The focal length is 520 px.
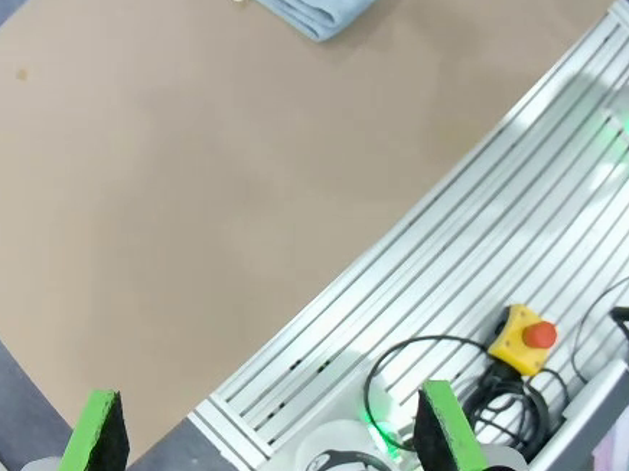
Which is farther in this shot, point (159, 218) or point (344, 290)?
point (344, 290)

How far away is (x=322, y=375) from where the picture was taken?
734 mm

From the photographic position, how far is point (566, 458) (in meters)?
0.668

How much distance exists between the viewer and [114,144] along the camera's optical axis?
620 mm

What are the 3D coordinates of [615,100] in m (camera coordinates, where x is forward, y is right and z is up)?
(0.775, 0.517, 0.233)

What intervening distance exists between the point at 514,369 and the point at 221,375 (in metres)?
0.411

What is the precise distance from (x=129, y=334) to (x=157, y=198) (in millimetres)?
171

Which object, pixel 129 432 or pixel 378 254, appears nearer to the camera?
pixel 129 432

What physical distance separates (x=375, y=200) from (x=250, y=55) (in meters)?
0.241

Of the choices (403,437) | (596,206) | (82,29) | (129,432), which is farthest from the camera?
(596,206)

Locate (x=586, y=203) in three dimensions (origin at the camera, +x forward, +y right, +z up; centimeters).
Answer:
(76.4, 43.7, 5.4)

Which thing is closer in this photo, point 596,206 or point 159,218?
point 159,218

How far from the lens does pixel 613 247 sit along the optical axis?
2.493 feet

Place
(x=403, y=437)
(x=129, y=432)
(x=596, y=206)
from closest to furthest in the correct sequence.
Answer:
(x=129, y=432) < (x=403, y=437) < (x=596, y=206)

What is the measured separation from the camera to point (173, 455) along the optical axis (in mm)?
1436

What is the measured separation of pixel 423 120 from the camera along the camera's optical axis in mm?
628

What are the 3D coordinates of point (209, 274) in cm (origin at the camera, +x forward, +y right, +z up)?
(60.8, -12.3, -4.6)

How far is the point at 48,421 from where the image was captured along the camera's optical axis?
143.6 cm

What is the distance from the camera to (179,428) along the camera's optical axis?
1444mm

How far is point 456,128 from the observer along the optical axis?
2.058ft

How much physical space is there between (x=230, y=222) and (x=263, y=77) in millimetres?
187

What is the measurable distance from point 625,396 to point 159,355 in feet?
2.223

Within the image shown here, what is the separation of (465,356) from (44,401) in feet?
4.356
